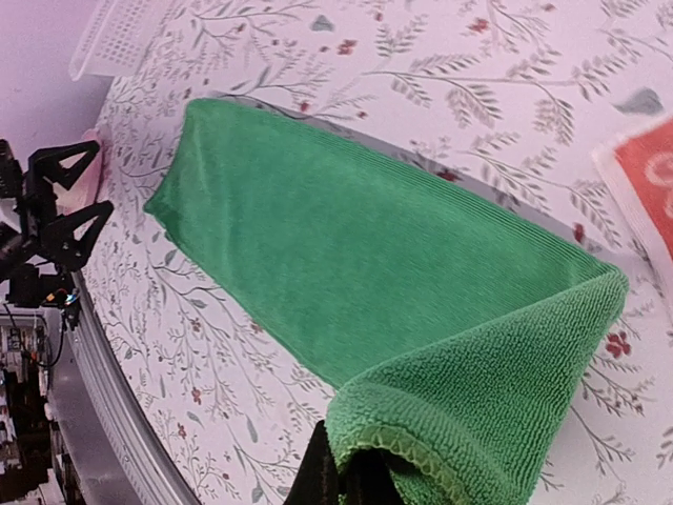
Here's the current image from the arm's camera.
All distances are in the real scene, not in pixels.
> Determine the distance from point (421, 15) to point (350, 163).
12.8 centimeters
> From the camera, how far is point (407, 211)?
20.7 centimeters
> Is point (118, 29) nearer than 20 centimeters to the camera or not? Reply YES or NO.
NO
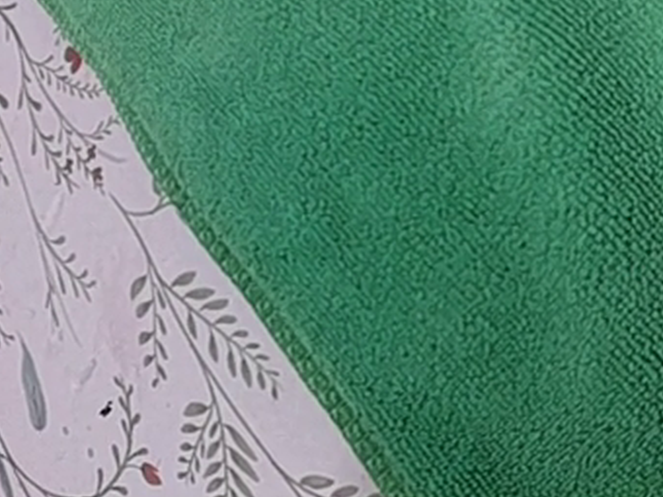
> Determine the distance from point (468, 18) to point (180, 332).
8.8 centimeters
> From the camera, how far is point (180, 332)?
14.3 centimeters
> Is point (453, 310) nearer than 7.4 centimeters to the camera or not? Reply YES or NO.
NO
